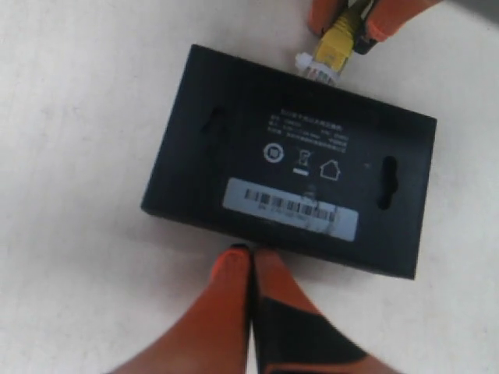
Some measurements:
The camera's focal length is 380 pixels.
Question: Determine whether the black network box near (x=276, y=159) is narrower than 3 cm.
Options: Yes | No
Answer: No

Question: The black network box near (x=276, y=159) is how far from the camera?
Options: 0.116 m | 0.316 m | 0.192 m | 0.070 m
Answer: 0.116 m

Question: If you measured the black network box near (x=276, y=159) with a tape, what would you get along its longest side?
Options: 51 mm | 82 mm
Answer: 82 mm

